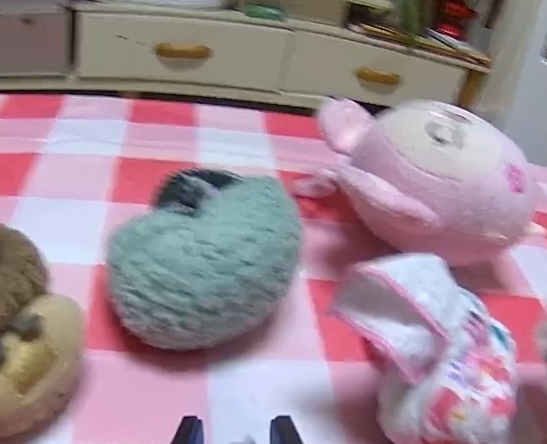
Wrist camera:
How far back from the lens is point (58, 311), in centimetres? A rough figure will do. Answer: 16cm.
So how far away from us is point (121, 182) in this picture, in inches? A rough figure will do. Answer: 12in.
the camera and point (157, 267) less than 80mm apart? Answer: No.
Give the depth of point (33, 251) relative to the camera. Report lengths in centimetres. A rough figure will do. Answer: 17cm.
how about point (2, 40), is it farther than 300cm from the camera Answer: No.
